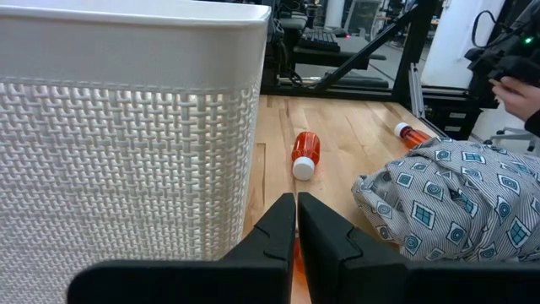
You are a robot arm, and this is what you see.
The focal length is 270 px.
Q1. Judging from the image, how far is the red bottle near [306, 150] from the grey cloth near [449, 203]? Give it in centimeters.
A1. 20.7 centimeters

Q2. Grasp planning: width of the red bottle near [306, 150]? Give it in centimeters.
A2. 4.1 centimeters

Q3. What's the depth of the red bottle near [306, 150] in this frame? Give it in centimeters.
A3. 40.8 centimeters

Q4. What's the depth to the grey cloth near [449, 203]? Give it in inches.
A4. 9.2 inches

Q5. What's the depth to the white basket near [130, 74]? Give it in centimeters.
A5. 10.3 centimeters

